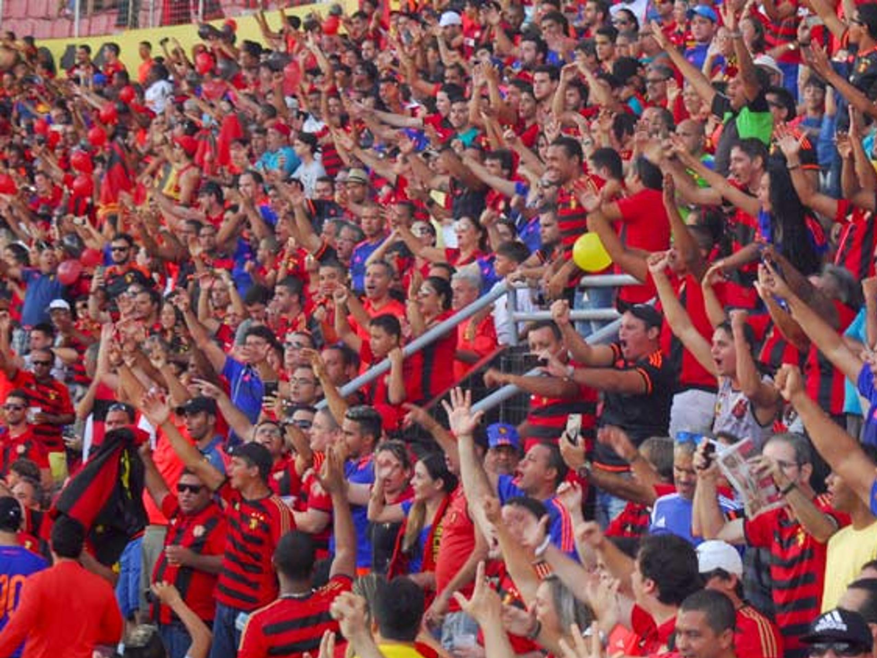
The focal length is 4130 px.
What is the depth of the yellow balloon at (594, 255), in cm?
2423.4
